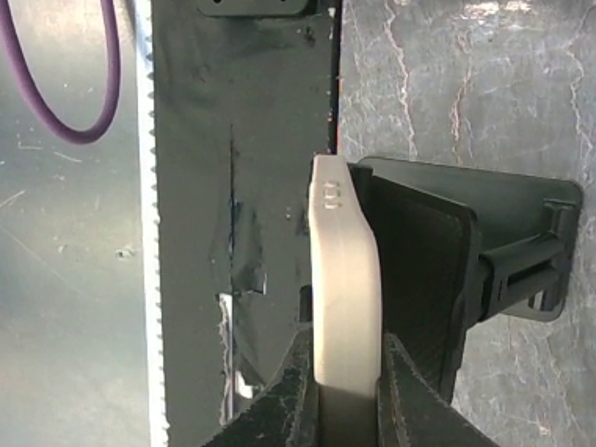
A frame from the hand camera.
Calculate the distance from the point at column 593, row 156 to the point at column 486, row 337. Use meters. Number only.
0.106
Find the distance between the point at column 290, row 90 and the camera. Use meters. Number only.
0.341
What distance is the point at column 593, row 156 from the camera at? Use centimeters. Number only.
27.6
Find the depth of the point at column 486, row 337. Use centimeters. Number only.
31.1
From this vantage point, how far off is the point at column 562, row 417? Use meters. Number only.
0.298
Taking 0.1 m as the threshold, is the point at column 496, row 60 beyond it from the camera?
yes
